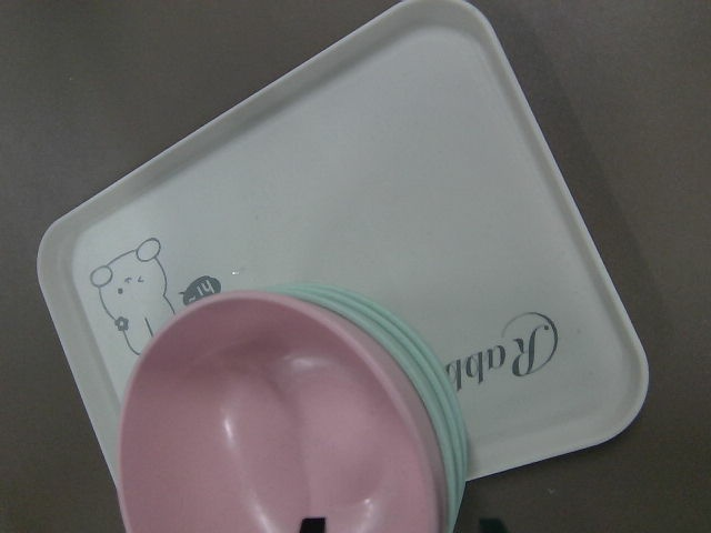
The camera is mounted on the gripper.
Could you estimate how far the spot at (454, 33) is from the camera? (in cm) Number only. 24.6
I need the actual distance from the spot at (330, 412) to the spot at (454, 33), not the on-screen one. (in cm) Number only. 18.7
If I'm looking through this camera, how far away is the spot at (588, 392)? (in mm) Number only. 233
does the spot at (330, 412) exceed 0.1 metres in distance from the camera Yes.
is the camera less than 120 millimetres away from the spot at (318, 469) No.
